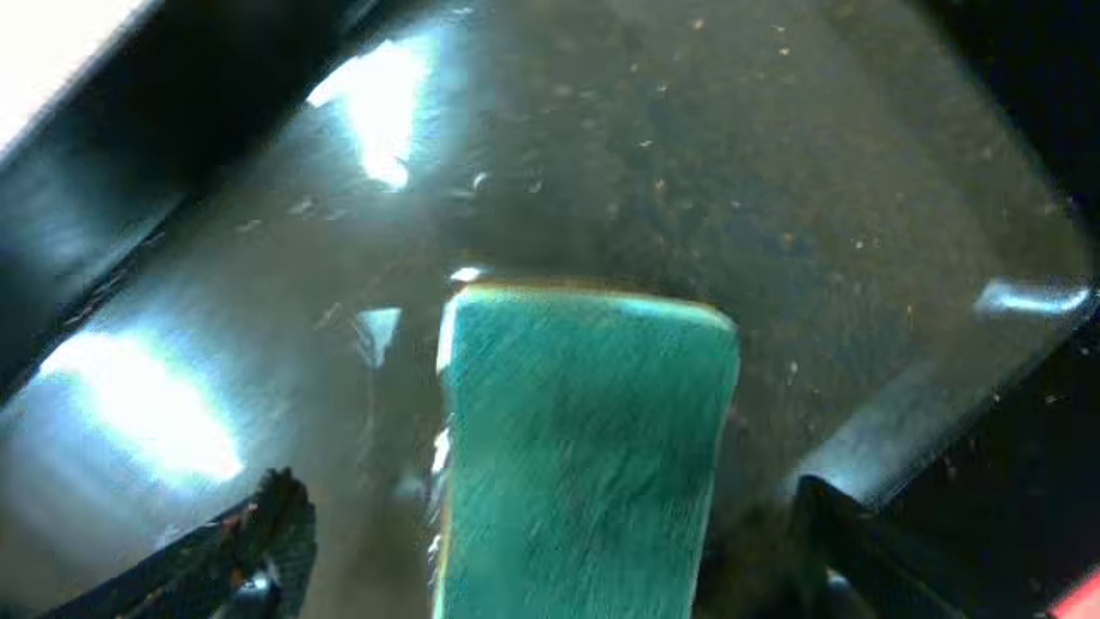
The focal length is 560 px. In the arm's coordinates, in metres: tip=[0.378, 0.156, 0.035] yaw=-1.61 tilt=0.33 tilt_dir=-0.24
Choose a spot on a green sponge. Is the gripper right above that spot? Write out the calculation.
Green sponge: at (585, 449)
Going straight down, the gripper lands at: (542, 480)
Error right in the image ≈ 0.008 m
Error up in the image ≈ 0.006 m
Image right, in the arm's axes = (cos(yaw), sin(yaw)) = (cos(-1.61), sin(-1.61)) = (-0.039, -0.999)
Image up, in the arm's axes = (-sin(yaw), cos(yaw)) = (0.999, -0.039)
Move = error right × image right + error up × image up = 0.008 × (-0.039, -0.999) + 0.006 × (0.999, -0.039) = (0.006, -0.008) m
Goal = tip + move = (0.378, 0.156) + (0.006, -0.008) = (0.384, 0.148) m
Distance to move = √(0.006² + (-0.008)²) = 0.010 m
Lined up (within 0.02 m)? 0.010 < 0.02, so yes
